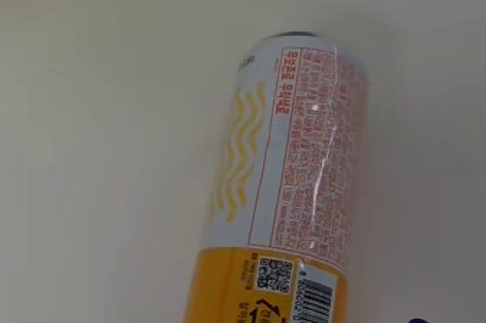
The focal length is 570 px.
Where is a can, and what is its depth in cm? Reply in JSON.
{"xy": [281, 236], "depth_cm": 17.9}
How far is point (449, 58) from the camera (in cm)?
23.7
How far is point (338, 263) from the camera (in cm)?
18.2
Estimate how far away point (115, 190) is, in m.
0.272
